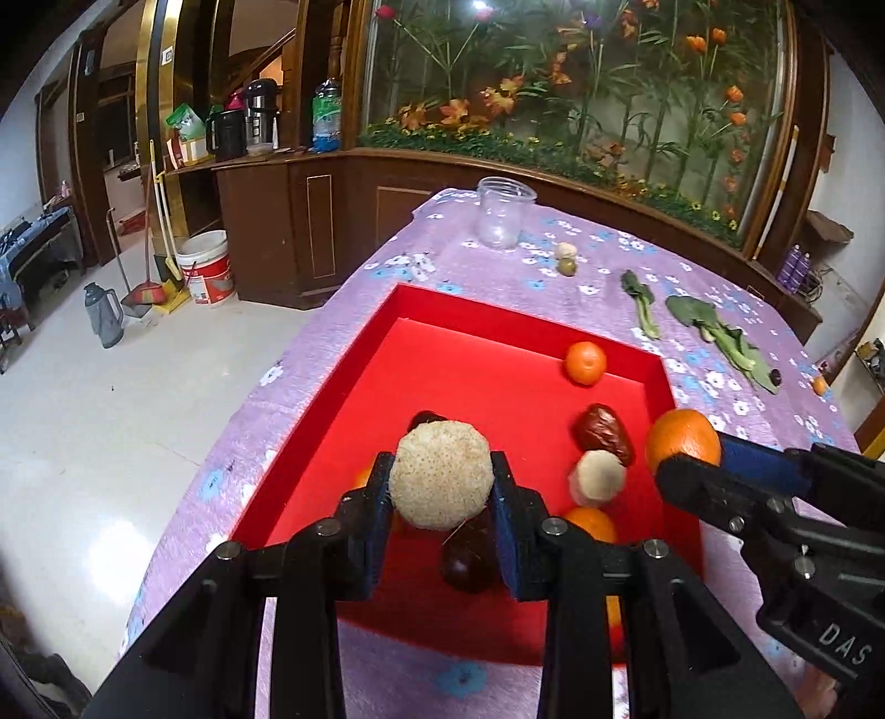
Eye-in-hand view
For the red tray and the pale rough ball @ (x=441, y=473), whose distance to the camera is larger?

the red tray

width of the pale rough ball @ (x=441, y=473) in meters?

0.031 m

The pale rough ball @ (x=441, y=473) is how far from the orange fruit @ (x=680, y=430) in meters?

0.088 m

